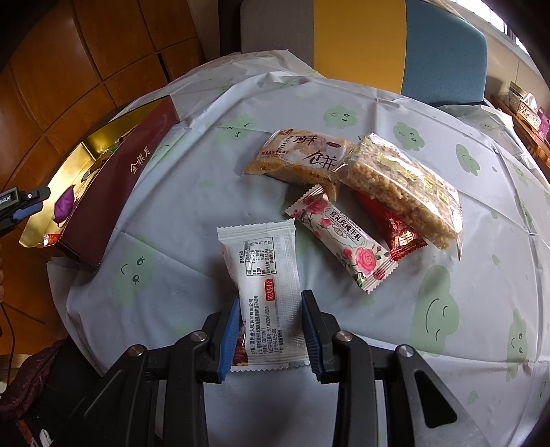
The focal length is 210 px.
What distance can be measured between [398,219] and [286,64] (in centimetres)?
73.2

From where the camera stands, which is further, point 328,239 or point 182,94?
point 182,94

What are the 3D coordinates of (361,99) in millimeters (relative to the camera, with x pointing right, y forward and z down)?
(141, 251, -217)

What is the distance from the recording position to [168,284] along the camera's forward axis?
5.41 inches

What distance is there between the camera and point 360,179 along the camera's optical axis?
0.417 feet

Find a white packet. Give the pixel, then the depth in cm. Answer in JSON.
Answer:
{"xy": [265, 296], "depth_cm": 11.4}

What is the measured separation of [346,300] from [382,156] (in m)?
0.107

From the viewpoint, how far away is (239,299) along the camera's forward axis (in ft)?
0.375

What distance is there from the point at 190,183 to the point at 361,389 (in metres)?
0.202

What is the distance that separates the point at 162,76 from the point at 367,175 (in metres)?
1.373

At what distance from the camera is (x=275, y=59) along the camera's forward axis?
0.537 metres

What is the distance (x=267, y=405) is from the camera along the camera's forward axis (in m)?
0.092

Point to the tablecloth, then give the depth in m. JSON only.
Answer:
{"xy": [193, 206], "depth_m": 0.172}

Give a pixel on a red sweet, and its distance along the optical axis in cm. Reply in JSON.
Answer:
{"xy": [402, 237], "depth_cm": 12.4}

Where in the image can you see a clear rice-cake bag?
(402,189)

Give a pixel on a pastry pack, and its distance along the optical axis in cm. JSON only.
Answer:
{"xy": [299, 158], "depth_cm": 15.8}

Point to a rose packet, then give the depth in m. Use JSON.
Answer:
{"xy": [344, 237], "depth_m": 0.127}

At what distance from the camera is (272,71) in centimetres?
40.8

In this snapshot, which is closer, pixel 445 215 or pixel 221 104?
pixel 445 215

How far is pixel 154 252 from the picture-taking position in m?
0.153

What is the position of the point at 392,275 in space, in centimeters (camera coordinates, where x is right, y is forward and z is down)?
(8.1, 12.3, 2.4)

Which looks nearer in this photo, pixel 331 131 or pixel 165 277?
pixel 165 277

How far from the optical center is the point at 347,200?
0.159m
